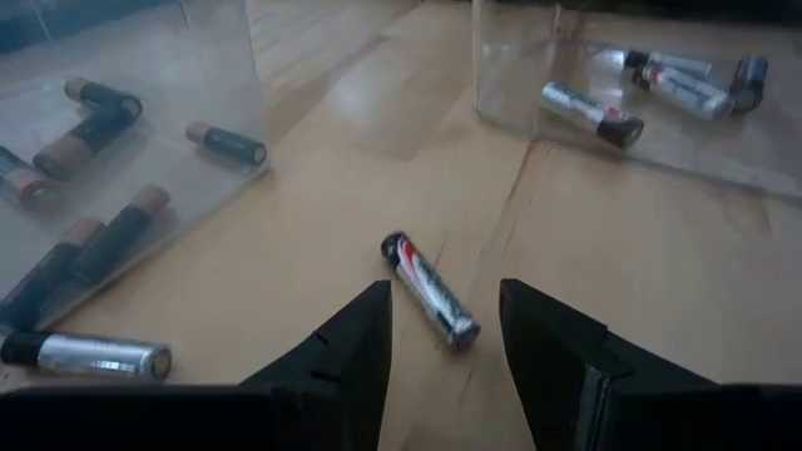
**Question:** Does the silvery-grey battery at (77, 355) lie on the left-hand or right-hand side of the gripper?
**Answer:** left

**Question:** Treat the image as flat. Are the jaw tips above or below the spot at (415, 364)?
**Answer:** above

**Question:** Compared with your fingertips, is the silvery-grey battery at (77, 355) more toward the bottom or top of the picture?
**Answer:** bottom

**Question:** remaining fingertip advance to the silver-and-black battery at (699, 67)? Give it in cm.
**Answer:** 16.4

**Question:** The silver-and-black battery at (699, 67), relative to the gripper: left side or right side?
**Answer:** right

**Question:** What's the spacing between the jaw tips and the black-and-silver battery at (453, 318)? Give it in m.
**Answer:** 0.009

